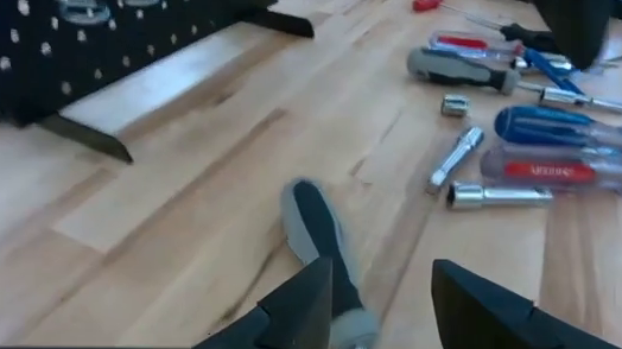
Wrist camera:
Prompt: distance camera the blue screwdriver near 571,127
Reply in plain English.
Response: From where the picture was taken, the blue screwdriver near 571,127 is about 11.0 in away.

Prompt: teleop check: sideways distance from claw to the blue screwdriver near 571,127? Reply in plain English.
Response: Laterally, the blue screwdriver near 571,127 lies away from the gripper tips by 6.1 in to the right.

